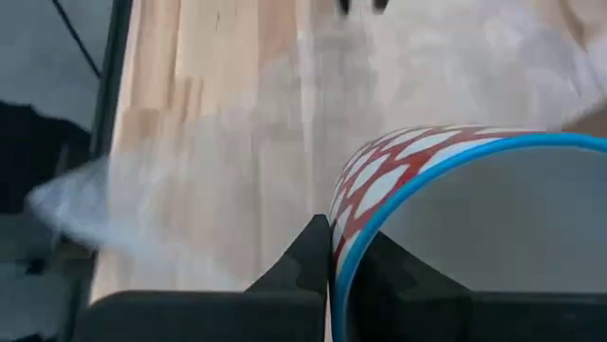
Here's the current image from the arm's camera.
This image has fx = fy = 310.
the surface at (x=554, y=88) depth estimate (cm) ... 36.4
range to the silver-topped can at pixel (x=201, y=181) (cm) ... Not visible.
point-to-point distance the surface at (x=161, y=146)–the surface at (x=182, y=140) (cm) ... 2.1
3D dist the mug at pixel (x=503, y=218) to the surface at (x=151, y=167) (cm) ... 28.4
